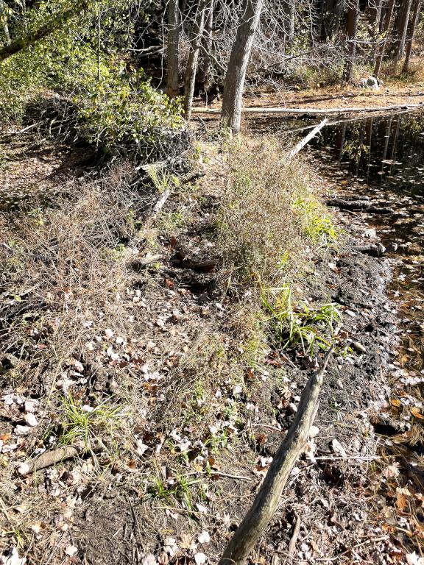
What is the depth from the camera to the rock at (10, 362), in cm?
421.1
